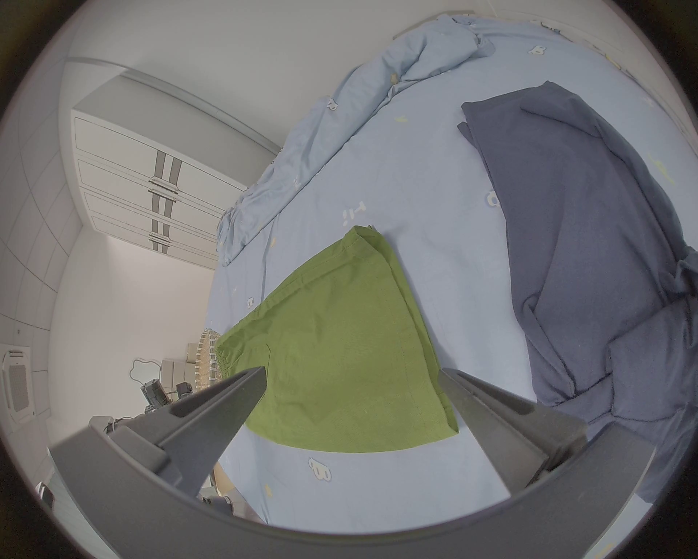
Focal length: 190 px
The spot at (290, 281) vs the spot at (285, 139): is the first one nearer the camera? (Y/N)
Y
How much depth separates the spot at (331, 352) from the spot at (187, 190), in centimetres? Reply in plain English.
74.3 centimetres behind.
Guess how far the spot at (510, 328) is from the lens. In centimetres, please. Reply in plain English.
It's about 12.8 centimetres away.
Tell me how far into the scene the spot at (495, 246) sits, measured from the camera. In centimetres, please. Reply in plain English.
It's 15.3 centimetres away.
From this vantage point, how far off is the spot at (374, 383), in centimetres? Reply in plain English.
Around 18.0 centimetres.
What's the as-the-crow-flies distance from the spot at (495, 246) to the spot at (331, 352), in centimetres? Reply in plain English.
Straight line: 22.7 centimetres.
What's the distance between the spot at (285, 139) and the spot at (290, 281), in centimetres? Reply in plain English.
That's roughly 152.3 centimetres.
